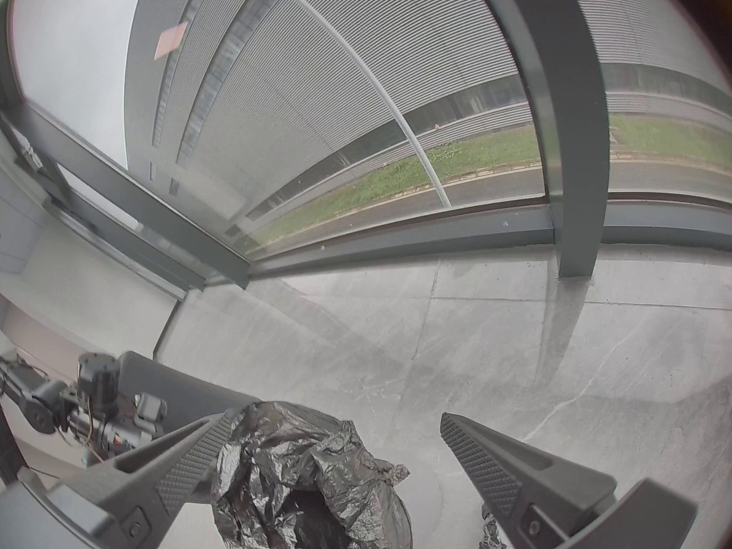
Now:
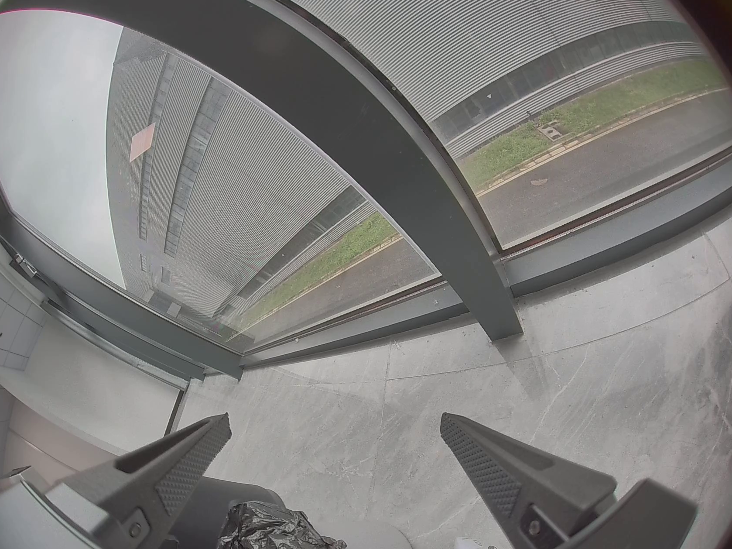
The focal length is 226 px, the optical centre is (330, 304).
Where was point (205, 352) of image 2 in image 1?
[214, 256]
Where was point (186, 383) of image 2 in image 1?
[184, 293]
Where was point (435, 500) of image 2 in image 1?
hidden
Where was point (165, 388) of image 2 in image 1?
[163, 297]
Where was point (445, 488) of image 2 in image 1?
[488, 422]
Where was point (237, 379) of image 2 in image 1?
[242, 288]
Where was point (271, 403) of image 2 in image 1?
[280, 312]
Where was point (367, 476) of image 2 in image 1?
[393, 399]
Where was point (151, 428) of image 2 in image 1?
[144, 338]
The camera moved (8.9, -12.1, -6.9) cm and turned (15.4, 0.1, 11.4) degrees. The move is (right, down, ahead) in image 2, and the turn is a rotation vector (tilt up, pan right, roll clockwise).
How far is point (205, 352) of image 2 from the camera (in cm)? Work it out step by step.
Match in image 1: (214, 256)
Lens distortion: too large to triangulate
Depth ≈ 129.9 cm
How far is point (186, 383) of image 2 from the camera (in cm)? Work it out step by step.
Match in image 1: (184, 293)
Lens distortion: too large to triangulate
Depth ≈ 327.0 cm
